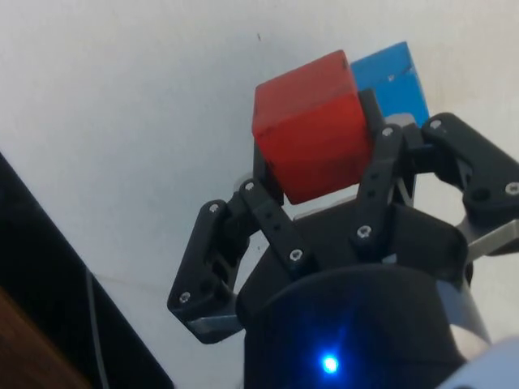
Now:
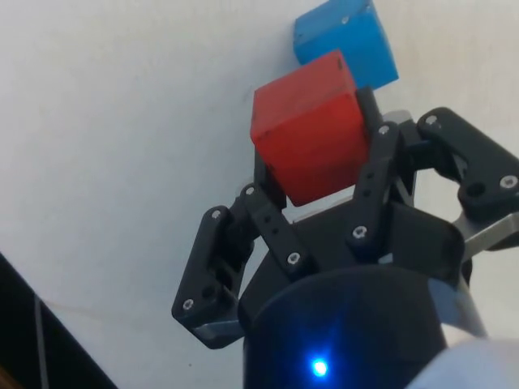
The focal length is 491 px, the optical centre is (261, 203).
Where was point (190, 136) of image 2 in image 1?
[243, 149]
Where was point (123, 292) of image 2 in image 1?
[165, 272]
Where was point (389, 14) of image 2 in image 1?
[424, 66]
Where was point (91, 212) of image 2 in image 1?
[148, 204]
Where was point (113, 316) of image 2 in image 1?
[153, 291]
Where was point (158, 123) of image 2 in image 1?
[217, 136]
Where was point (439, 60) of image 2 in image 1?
[461, 104]
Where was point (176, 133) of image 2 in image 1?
[231, 145]
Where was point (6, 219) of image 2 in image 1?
[72, 204]
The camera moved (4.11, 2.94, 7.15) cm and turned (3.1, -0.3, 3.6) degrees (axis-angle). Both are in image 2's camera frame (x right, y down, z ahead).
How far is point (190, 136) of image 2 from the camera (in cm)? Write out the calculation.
In image 1: (243, 149)
Lens distortion: small
Corrected for the turn = (243, 149) rotated by (-3.1, 0.3, -3.6) degrees = (243, 177)
Disparity in x = 243 − 190 = 53 px
Pixels from centre = 243 − 261 = -18 px
Depth = (focal length × move right − pixels from centre × move ahead) / disparity = (491 × 4.11 − (-18) × 7.15) / 53 = (2018.01 − (-128.7)) / 53 = 2146.71 / 53 = 40.5 cm
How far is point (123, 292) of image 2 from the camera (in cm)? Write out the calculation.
In image 1: (165, 272)
Lens distortion: small
Corrected for the turn = (165, 272) rotated by (-3.1, 0.3, -3.6) degrees = (172, 305)
Disparity in x = 172 − 123 = 49 px
Pixels from centre = 172 − 261 = -89 px
Depth = (focal length × move right − pixels from centre × move ahead) / disparity = (491 × 4.11 − (-89) × 7.15) / 49 = (2018.01 − (-636.35)) / 49 = 2654.36 / 49 = 54.2 cm
